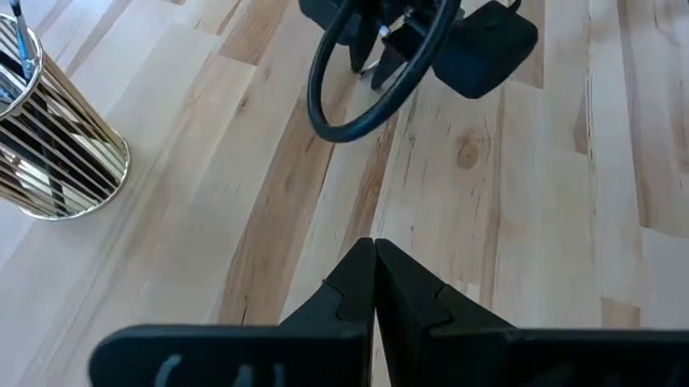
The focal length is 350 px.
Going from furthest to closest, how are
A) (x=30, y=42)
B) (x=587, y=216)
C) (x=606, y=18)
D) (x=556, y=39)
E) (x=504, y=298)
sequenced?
(x=606, y=18) → (x=556, y=39) → (x=587, y=216) → (x=504, y=298) → (x=30, y=42)

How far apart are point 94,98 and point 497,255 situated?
13.42 inches

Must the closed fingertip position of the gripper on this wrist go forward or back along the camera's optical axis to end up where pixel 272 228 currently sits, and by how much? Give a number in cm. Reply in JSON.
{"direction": "forward", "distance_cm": 14.3}

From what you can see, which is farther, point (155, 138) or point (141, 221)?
point (155, 138)

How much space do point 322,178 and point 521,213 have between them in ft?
0.54

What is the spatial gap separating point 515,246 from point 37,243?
33.9cm

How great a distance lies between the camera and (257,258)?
24.3cm

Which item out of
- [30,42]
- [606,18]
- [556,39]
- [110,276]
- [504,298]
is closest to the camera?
[30,42]

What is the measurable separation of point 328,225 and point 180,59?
19.7 cm

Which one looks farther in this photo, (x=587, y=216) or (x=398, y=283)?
(x=587, y=216)

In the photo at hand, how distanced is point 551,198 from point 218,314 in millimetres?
275

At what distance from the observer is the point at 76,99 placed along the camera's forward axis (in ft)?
0.68

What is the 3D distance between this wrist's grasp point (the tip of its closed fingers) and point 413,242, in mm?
158

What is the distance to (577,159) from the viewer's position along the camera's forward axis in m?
0.31

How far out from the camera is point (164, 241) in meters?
0.24

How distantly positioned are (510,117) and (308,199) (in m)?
0.20

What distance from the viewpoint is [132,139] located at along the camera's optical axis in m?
0.27

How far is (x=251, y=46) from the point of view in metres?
0.32

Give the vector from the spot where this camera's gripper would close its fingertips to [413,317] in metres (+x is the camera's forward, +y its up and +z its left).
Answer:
(-0.044, -0.004, -0.003)

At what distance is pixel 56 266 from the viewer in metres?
0.23

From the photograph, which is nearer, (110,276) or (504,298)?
(110,276)

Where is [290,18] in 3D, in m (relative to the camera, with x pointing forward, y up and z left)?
(0.335, 0.173, 0.055)

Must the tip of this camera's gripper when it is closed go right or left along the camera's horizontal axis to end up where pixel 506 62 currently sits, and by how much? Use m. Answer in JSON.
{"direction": "right", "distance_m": 0.088}

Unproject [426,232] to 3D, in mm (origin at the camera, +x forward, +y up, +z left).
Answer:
(266, -27, -61)

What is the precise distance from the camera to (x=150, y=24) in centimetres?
31.2

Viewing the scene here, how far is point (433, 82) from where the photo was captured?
1.072 ft

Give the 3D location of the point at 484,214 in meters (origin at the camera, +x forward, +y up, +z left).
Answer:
(0.278, -0.014, -0.110)
